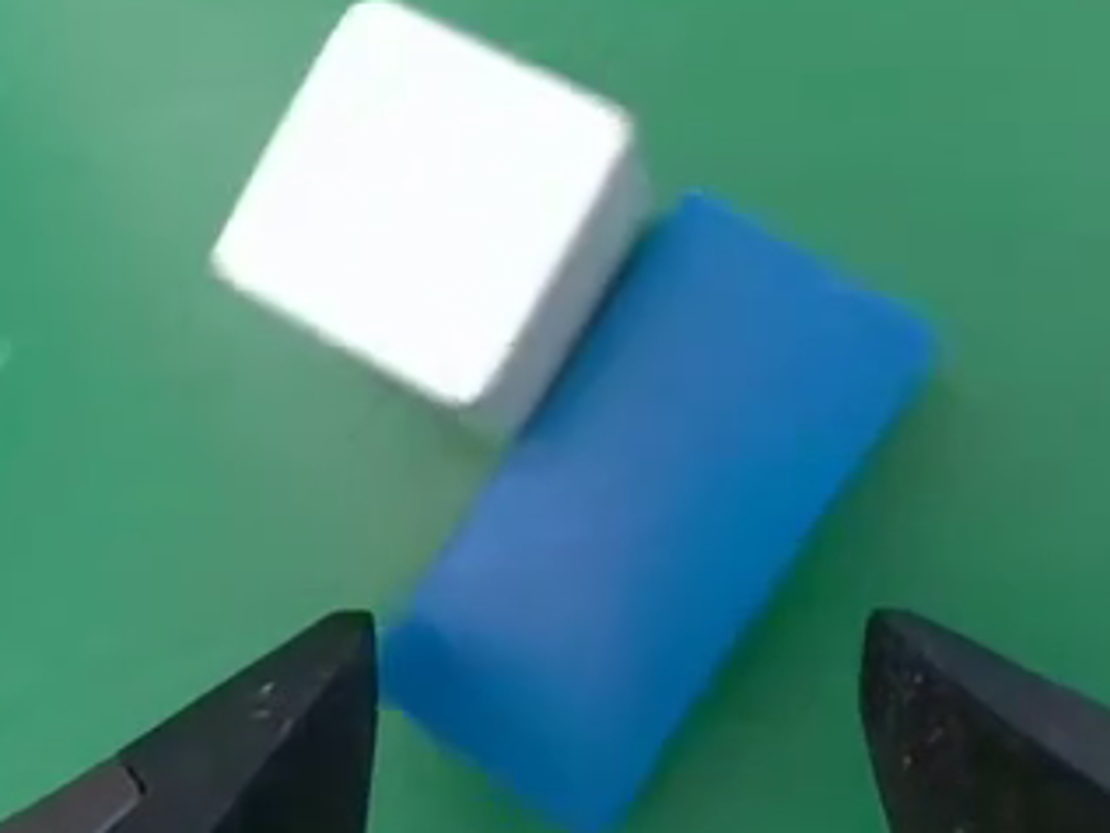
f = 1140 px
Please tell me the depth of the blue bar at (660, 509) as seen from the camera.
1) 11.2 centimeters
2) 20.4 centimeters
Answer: 1
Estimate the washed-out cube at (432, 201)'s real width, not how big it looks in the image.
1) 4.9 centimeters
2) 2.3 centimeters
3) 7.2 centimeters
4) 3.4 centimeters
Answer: 4
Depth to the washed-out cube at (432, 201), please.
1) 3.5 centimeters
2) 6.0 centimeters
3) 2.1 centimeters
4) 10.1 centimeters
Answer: 4
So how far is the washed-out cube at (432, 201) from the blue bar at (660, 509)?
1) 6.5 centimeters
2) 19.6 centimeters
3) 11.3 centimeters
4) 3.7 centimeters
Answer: 4
